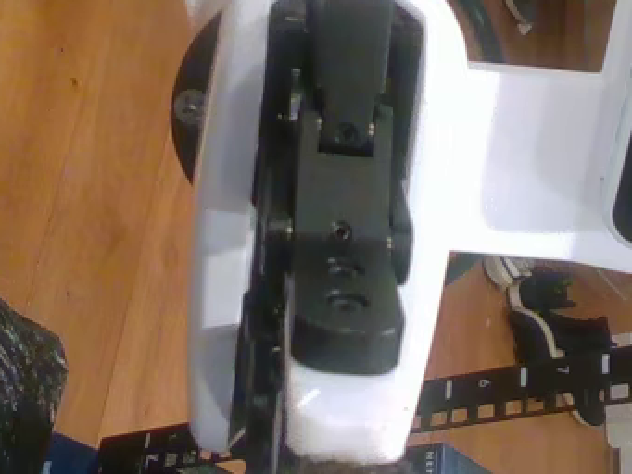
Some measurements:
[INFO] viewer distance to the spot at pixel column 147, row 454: 73.8 centimeters
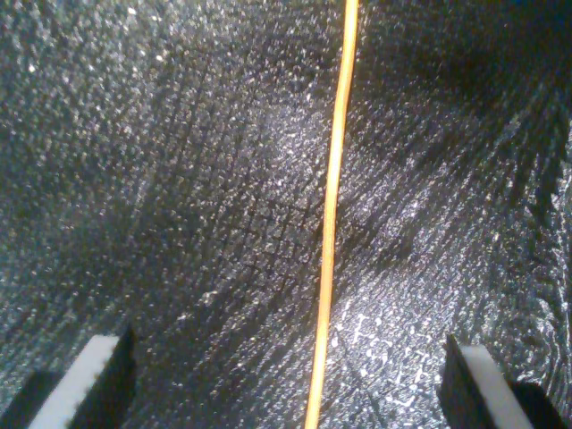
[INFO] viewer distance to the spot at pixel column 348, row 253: 28.6 centimeters
